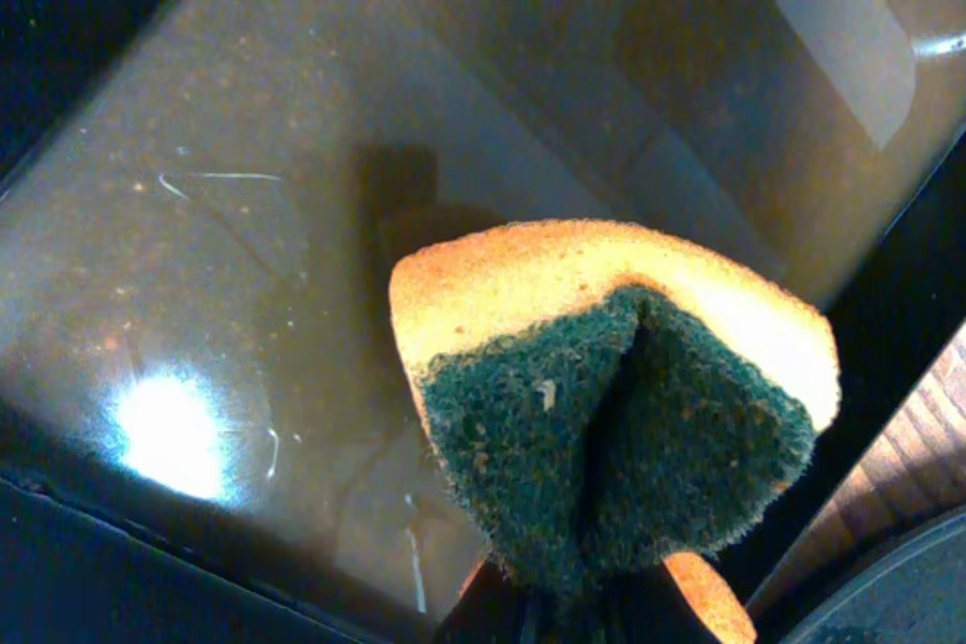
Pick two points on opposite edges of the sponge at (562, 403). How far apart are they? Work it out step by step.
Real size ≈ 4.4 cm
Endpoints: (440, 464), (785, 293)
Size in the image = sqrt((785 - 440)^2 + (464 - 293)^2) = 385 px
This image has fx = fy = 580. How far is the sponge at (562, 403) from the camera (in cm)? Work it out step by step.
Distance from the camera = focal length * real size / size in the image = 580 * 4.4 / 385 = 6.6 cm
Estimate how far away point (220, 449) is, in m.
0.134
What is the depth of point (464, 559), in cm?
16.0
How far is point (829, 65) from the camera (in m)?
0.162
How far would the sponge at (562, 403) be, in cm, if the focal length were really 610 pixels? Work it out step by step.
Distance from the camera = focal length * real size / size in the image = 610 * 4.4 / 385 = 7.0 cm
